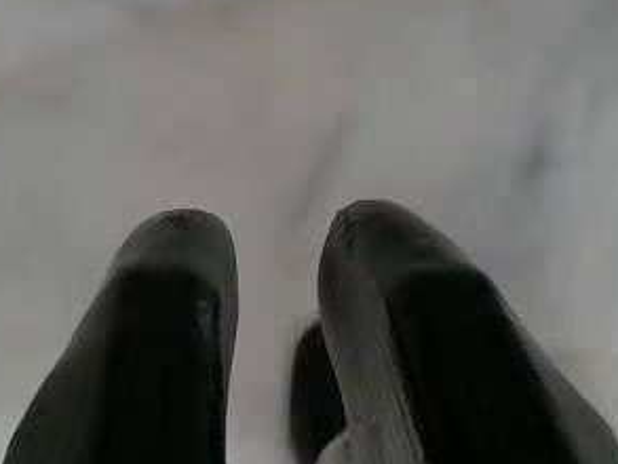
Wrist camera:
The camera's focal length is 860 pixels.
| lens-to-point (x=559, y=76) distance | 71.4 cm |
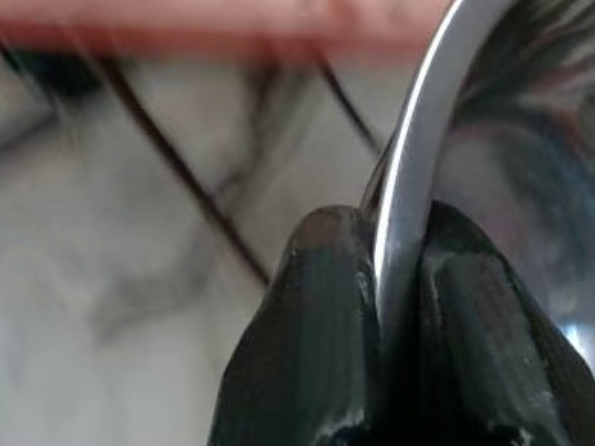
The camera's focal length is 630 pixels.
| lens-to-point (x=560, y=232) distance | 16.3 cm |
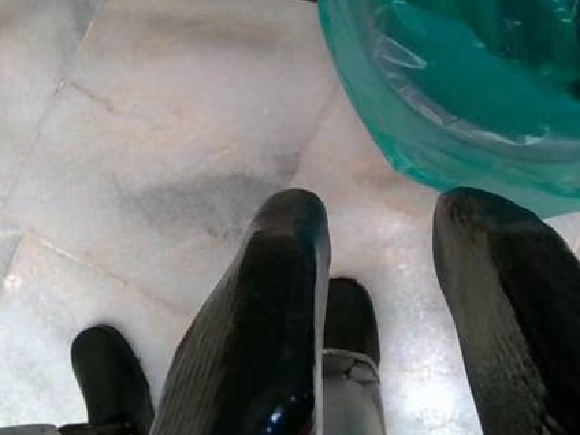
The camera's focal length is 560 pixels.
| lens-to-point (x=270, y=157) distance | 65.5 cm |
